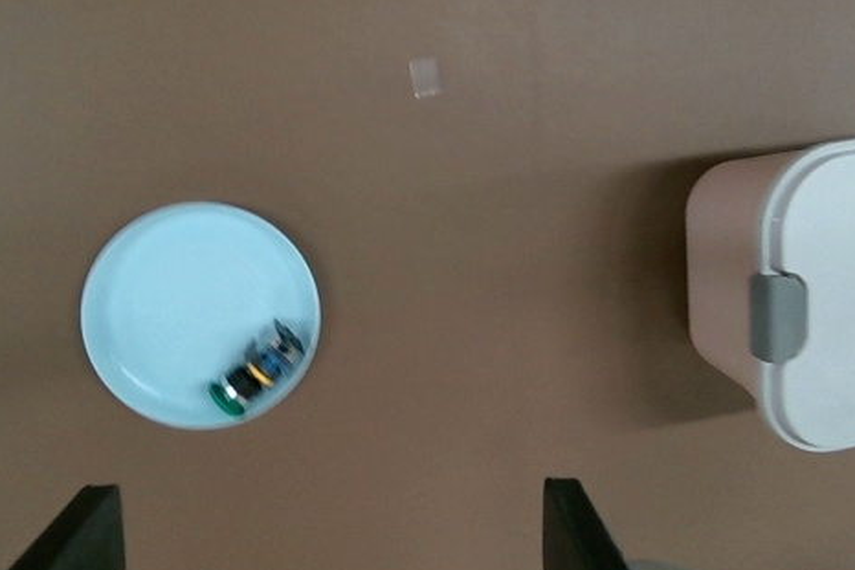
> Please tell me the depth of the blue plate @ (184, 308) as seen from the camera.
around 58.1 centimeters
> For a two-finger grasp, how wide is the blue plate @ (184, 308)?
around 18.8 centimeters
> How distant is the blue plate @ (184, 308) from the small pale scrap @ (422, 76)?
around 27.4 centimeters
